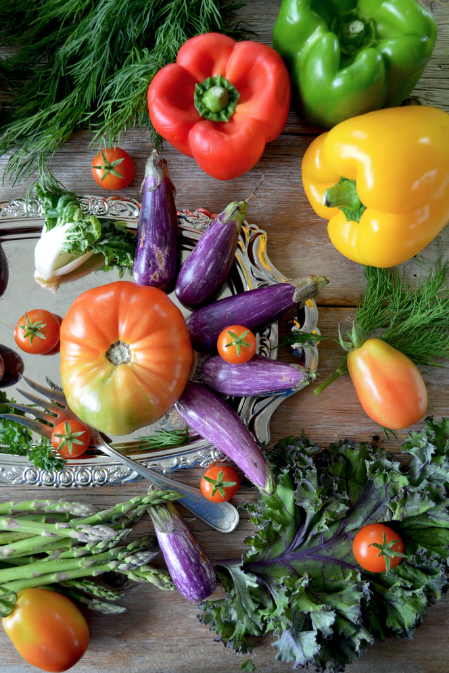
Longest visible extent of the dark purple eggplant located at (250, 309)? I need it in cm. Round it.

Approximately 10 cm.

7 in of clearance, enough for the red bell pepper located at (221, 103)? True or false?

true

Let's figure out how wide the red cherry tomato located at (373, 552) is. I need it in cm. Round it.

I'd say 3 cm.

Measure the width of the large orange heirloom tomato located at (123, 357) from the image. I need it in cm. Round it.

Just about 9 cm.

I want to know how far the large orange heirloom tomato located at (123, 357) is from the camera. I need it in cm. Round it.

Roughly 43 cm.

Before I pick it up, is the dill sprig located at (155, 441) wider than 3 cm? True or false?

false

